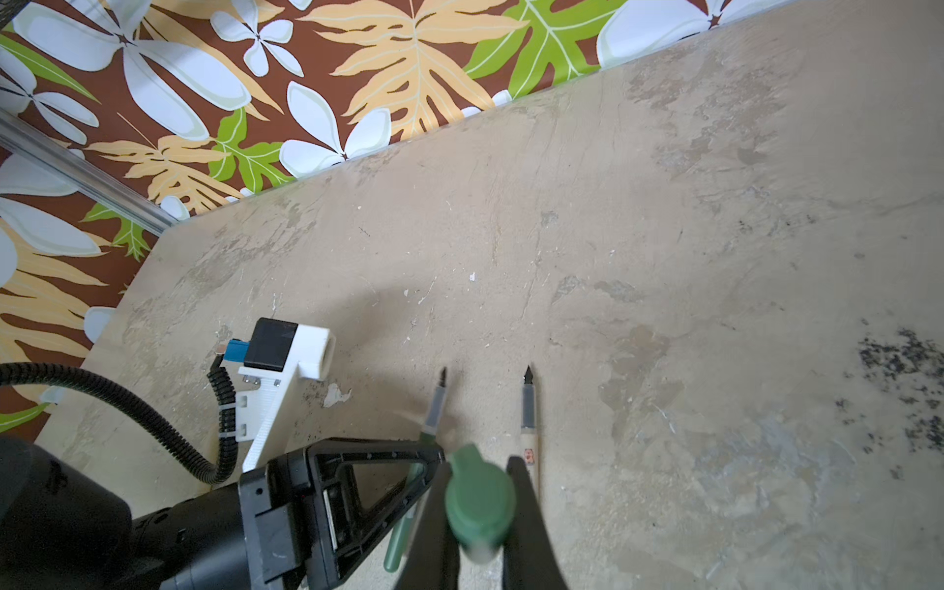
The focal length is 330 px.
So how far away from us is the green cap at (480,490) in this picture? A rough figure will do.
roughly 3 inches
